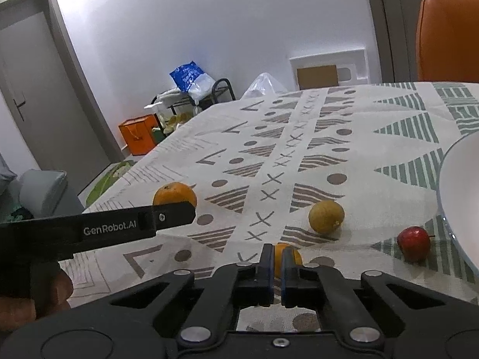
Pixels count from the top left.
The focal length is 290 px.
If the wrist rolled 180 degrees so the camera is upside down, would the yellow-green fruit at [325, 217] show up to the right or left of the small red fruit at [413, 242]?
a) right b) left
a)

To pan the camera from the small red fruit at [413, 242] toward the yellow-green fruit at [325, 217], which way should it turn, right or left?
a) left b) right
a)

To move the white plate at [473, 167] to the centre of the picture, should it be slid left or right?
a) left b) right
a)

Suppose a toy car drives from the white plate at [473, 167] straight to the photo's right side. Does it have to cross the middle of the photo?
a) no b) yes
a)

